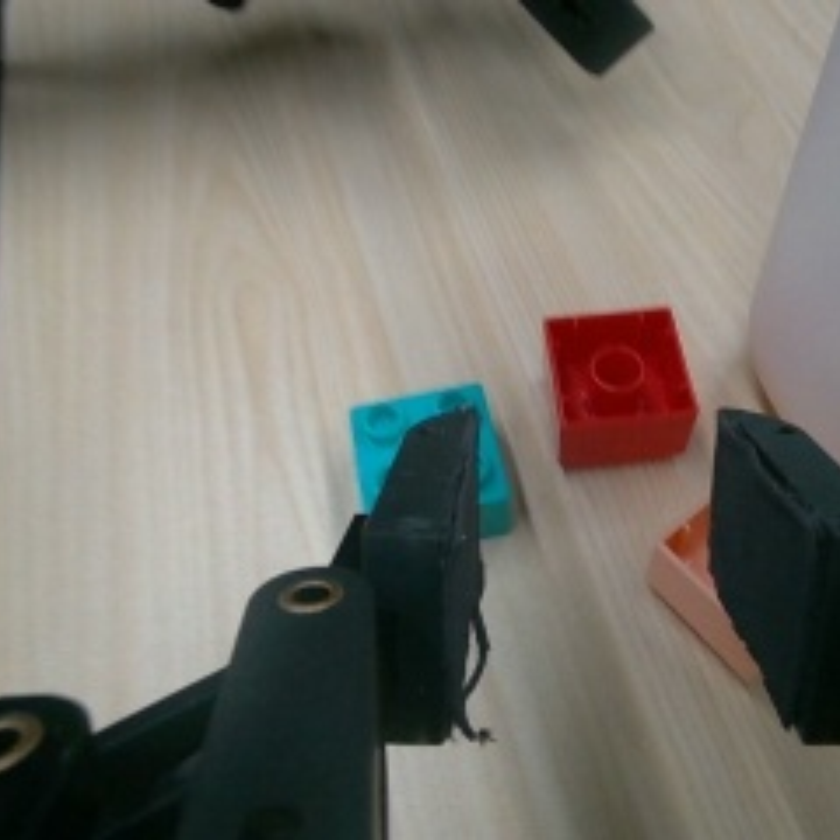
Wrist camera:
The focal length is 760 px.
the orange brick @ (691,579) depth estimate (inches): 5.9
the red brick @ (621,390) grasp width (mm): 31
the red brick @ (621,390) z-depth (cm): 17.5
